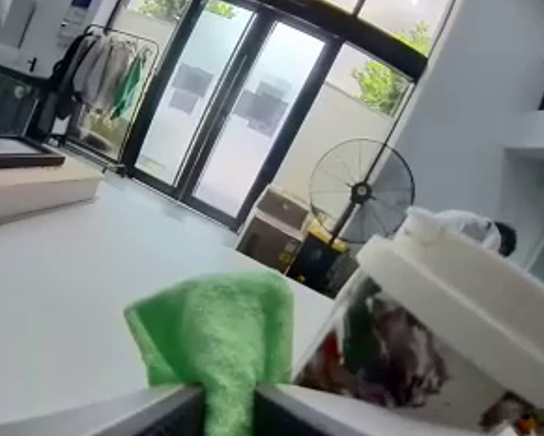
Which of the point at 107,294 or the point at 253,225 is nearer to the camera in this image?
the point at 107,294

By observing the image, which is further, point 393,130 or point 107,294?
point 393,130

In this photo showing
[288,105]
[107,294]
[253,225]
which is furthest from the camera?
[288,105]

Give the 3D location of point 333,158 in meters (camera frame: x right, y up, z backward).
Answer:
(0.654, 0.632, -2.978)

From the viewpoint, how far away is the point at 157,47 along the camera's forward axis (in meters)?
2.659

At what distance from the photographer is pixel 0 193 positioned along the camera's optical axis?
22.3 cm

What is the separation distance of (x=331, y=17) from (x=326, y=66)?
556mm

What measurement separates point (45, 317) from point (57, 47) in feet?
12.848

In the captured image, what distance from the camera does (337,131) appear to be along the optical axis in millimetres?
3028

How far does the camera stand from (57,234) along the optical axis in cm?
28.9

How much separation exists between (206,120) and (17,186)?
117.25 inches

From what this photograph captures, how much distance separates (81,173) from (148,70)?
9.729 feet

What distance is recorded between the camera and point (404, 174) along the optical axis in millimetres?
2557

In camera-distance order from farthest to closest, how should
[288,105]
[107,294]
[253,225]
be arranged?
[288,105] → [253,225] → [107,294]

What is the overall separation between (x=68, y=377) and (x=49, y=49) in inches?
159.68

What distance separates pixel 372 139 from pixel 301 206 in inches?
44.46

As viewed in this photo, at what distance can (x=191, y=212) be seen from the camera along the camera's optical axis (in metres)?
3.150

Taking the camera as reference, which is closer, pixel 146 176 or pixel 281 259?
pixel 281 259

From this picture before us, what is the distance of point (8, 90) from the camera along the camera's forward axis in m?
2.153

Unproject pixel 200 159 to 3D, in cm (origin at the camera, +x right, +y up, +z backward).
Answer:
(-78.9, 66.5, -309.1)

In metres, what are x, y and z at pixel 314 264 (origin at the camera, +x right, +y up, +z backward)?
(0.405, -0.431, -2.605)

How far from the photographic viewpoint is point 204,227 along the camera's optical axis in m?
2.937

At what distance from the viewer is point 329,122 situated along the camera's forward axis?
118.63 inches
